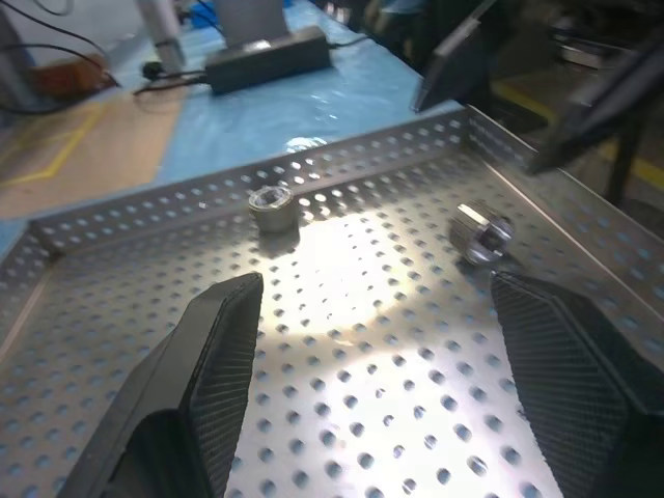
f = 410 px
How far back from the lens is point 285,434? Use cm.

19.7 centimeters

Pick the farther one: point 95,67 or point 365,263.

point 95,67

point 193,148 vs point 628,349, which is further away

point 193,148

how much further back is point 370,187 compared to point 209,372
Use cm.

28.2 centimeters

How far is point 365,263 to point 209,372? Use cm.

21.8 centimeters

